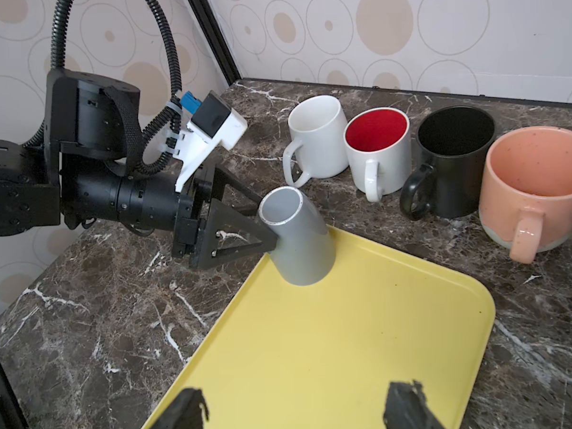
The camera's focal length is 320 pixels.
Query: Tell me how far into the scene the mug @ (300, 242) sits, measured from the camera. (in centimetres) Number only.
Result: 35.3
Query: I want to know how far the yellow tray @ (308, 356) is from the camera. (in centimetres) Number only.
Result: 34.8
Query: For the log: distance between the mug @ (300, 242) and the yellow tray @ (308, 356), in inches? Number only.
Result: 4.6
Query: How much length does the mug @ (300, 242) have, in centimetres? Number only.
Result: 11.9
